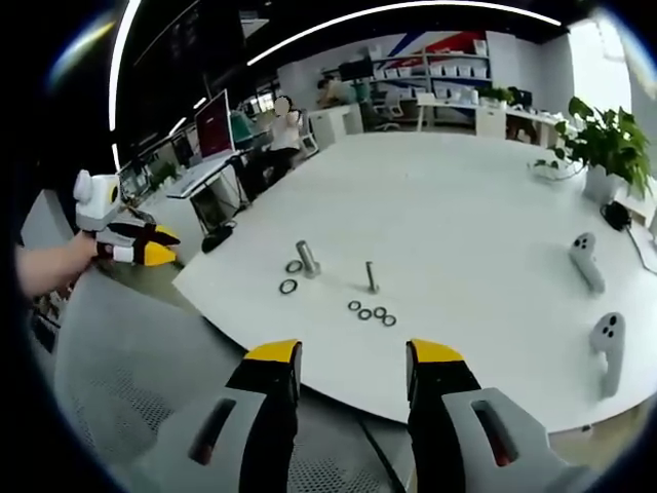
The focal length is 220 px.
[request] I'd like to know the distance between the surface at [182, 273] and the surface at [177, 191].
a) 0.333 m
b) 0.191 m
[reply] a
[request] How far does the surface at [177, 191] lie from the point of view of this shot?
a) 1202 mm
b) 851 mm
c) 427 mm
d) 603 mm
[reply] d
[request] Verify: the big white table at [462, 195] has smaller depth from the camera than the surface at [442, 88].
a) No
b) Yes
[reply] b
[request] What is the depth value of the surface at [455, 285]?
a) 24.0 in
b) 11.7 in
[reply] b
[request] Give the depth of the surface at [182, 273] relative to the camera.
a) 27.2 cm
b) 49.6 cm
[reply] b
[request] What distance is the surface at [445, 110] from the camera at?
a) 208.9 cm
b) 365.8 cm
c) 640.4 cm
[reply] b
